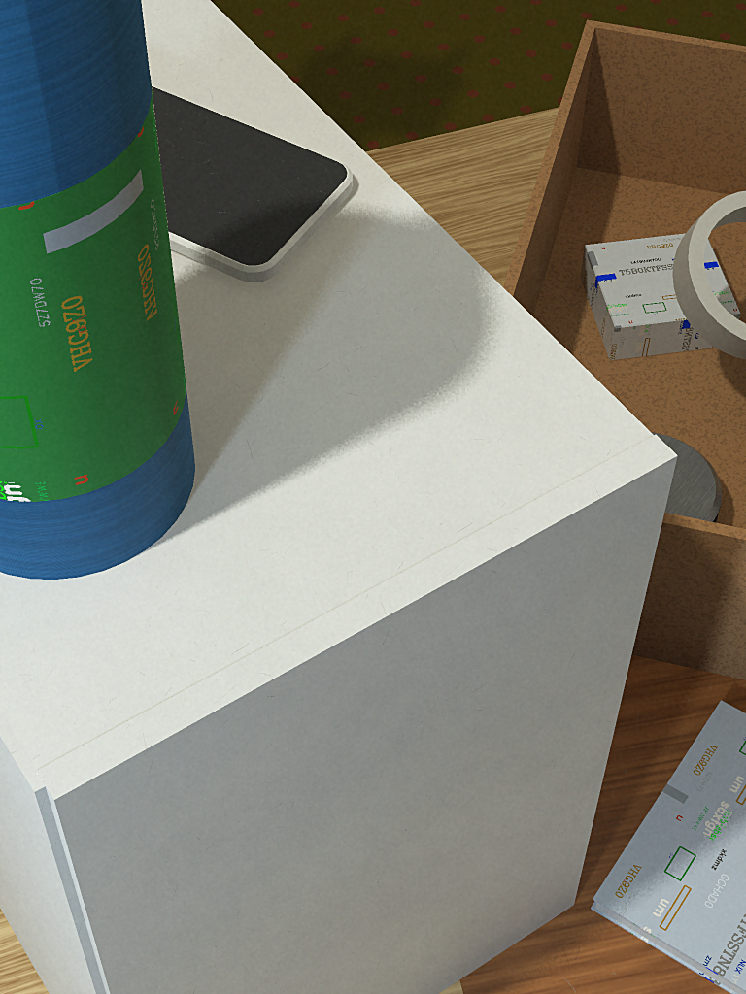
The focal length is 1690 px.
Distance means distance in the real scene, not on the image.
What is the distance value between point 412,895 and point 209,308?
0.264 meters

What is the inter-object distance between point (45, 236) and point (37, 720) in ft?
0.507

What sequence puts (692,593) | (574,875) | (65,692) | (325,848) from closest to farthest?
(65,692) → (325,848) → (574,875) → (692,593)

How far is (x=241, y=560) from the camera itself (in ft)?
1.781

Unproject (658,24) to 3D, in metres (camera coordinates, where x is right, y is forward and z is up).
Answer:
(0.392, 2.320, 0.649)

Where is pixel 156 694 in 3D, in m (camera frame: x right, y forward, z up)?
(-0.065, 0.511, -0.060)

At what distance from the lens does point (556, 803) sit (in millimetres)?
730

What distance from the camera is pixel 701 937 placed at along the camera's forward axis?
821mm

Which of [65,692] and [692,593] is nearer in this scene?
[65,692]

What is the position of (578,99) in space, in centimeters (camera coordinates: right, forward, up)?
(13.2, 108.8, 25.6)

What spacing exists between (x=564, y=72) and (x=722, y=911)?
162.1 cm

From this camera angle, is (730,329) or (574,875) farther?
(730,329)

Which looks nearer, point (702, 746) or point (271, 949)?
point (271, 949)

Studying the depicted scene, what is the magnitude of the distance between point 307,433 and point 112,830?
0.149m

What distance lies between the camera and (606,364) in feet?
3.512

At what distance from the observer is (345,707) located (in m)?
0.555

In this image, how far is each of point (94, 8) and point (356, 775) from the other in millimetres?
298

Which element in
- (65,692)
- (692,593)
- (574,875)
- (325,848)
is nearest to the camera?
(65,692)

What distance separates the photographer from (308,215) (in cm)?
63.3

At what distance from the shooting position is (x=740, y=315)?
109.8 centimetres

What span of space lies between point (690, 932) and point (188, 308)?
414mm

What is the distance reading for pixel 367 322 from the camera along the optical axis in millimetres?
610

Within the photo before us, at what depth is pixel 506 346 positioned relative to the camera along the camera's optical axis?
60.3 centimetres
